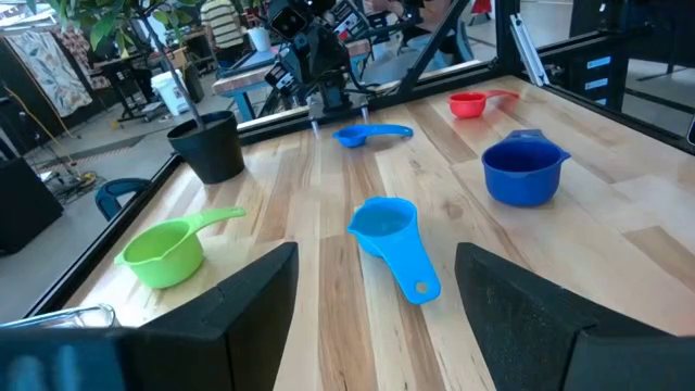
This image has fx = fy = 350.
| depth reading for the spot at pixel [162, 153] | 350.9 cm. |
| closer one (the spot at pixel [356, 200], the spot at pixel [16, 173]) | The spot at pixel [356, 200]. |
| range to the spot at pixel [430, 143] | 54.1 cm. |
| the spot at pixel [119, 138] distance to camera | 451.2 cm. |
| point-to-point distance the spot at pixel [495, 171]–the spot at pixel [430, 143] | 20.3 cm. |
